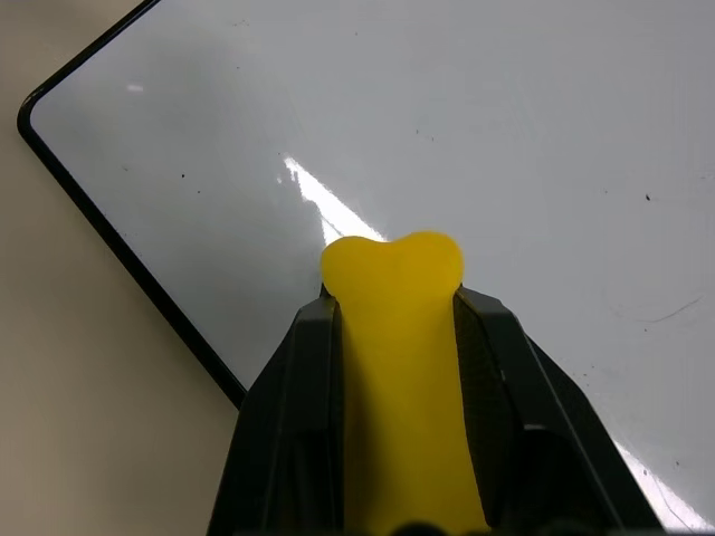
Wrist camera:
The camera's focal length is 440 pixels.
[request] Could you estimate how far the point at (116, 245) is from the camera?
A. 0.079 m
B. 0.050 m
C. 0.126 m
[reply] C
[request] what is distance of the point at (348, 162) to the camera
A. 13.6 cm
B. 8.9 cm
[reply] A
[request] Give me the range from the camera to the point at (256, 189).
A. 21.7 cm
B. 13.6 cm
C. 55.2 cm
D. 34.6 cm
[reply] B
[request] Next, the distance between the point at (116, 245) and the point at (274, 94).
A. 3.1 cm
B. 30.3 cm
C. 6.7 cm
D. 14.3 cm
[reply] C
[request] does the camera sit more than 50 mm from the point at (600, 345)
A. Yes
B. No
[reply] A
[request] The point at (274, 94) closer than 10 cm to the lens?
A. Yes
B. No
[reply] B
